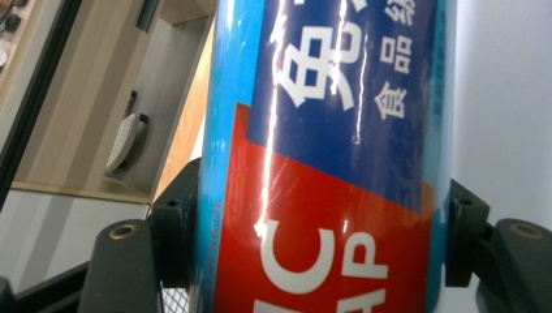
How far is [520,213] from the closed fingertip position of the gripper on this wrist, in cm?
17.4

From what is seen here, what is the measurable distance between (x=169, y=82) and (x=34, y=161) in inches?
31.02

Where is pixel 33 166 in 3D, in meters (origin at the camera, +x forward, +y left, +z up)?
(0.990, 0.859, -0.034)

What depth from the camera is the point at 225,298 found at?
6.3 cm

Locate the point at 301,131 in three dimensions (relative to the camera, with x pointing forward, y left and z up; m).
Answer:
(0.059, -0.005, 0.005)

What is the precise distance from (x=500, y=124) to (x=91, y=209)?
1.346 m

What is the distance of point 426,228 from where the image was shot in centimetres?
6.4

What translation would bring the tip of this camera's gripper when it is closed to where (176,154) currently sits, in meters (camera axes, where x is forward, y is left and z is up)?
(0.356, 0.175, 0.011)

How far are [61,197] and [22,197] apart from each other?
11.4 centimetres

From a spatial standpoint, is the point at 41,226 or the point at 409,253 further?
the point at 41,226

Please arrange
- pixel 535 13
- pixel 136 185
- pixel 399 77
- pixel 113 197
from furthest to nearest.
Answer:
pixel 136 185
pixel 113 197
pixel 535 13
pixel 399 77

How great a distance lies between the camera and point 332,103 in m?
0.058

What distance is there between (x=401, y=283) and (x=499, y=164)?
0.193m

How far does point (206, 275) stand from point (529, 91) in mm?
249

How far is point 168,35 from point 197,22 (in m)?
0.283

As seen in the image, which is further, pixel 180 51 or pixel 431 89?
pixel 180 51

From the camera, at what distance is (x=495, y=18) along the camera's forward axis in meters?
0.224

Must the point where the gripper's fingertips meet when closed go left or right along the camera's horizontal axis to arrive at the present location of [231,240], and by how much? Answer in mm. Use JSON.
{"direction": "left", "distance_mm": 20}

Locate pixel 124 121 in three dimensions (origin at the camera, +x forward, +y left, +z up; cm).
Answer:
(162.2, 87.6, 20.0)

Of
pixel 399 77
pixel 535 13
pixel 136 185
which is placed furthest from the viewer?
pixel 136 185

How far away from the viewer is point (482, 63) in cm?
22.2

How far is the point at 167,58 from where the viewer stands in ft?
5.533

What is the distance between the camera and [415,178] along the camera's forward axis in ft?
0.203

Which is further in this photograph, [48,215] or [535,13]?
[48,215]

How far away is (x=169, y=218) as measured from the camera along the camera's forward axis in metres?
0.072

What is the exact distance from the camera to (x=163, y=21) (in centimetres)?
182.1

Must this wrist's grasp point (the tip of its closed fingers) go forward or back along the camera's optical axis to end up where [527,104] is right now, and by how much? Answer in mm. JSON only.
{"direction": "forward", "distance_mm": 85}
